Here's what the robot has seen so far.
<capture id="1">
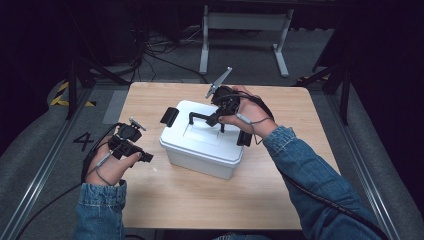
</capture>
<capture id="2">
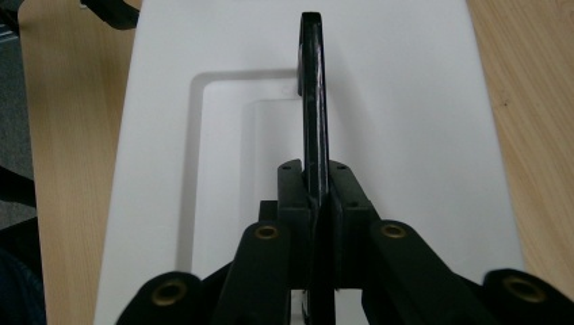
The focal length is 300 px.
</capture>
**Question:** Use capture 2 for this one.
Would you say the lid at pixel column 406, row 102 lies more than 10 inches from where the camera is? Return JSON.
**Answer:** {"estimate": false}

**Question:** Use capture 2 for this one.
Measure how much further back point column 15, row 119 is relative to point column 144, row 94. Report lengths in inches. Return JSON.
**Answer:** {"estimate_in": 35.6}

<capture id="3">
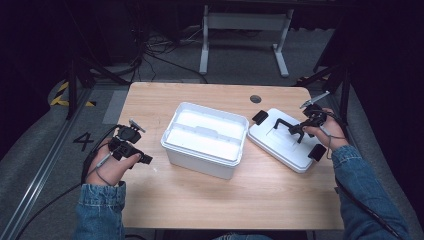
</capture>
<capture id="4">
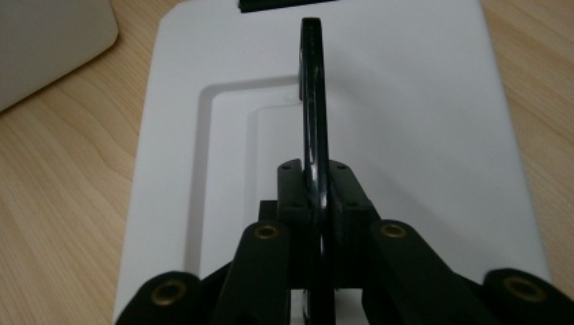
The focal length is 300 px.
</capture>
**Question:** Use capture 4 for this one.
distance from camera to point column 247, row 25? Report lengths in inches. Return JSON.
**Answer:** {"estimate_in": 6.5}

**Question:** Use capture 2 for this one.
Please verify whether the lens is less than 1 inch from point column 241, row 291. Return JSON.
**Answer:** {"estimate": false}

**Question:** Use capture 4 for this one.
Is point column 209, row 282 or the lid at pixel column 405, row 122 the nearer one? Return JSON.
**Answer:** {"estimate": "point column 209, row 282"}

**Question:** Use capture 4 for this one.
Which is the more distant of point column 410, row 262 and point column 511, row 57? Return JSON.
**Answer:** {"estimate": "point column 511, row 57"}

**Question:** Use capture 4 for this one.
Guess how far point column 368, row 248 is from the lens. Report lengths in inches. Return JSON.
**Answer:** {"estimate_in": 2.7}

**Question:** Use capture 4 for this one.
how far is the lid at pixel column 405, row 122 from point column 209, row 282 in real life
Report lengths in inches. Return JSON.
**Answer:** {"estimate_in": 4.5}

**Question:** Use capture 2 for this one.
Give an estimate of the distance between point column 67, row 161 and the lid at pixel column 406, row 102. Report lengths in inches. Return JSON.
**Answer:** {"estimate_in": 12.7}

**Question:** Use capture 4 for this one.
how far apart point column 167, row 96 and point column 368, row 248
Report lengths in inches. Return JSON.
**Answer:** {"estimate_in": 5.4}

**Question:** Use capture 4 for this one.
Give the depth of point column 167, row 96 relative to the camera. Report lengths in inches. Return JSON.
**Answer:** {"estimate_in": 6.4}

